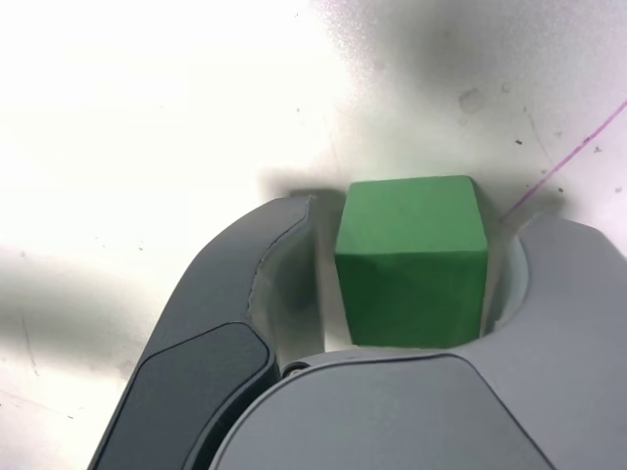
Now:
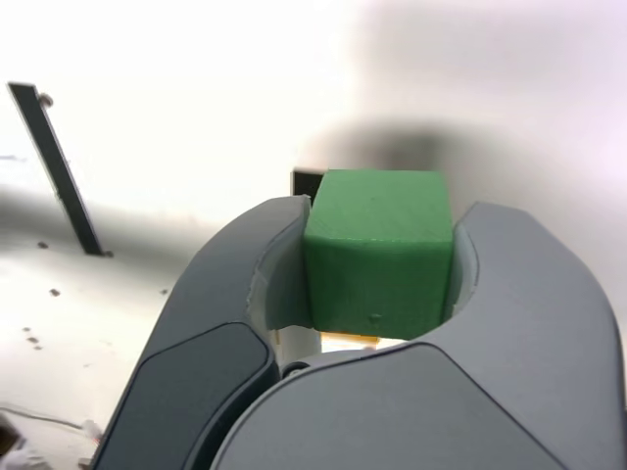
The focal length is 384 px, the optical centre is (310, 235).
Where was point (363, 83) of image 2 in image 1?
hidden
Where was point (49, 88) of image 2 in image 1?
out of view
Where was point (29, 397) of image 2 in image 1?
out of view
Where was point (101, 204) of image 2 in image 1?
out of view
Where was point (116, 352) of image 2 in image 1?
out of view
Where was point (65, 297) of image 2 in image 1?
out of view
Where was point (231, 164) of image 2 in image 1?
[80, 359]
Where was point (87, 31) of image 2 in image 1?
out of view
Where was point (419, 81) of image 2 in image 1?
hidden
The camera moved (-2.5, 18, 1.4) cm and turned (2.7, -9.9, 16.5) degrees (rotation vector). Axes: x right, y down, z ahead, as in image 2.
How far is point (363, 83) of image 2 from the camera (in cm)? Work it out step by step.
Same point in image 1: hidden, so can't triangulate
Depth by eye ≈ 21.5 cm
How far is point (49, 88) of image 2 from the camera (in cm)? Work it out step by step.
Same point in image 1: out of view, so can't triangulate
Depth by eye ≈ 24.7 cm
